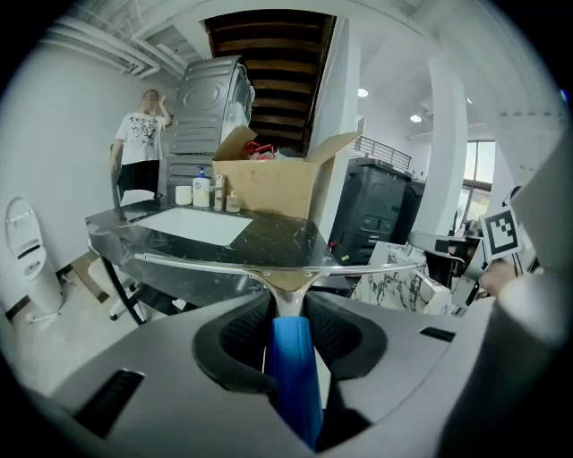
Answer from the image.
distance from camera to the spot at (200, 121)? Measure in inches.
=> 29.3 inches from the camera.
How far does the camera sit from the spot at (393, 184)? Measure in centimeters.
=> The camera is 93.4 centimeters from the spot at (393, 184).
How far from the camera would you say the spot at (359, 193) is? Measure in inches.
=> 39.3 inches or so.
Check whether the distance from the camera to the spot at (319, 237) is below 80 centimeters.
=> Yes.
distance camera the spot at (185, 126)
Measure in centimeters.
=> Roughly 74.7 centimeters.
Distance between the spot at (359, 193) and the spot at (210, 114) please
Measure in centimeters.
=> About 129.2 centimeters.
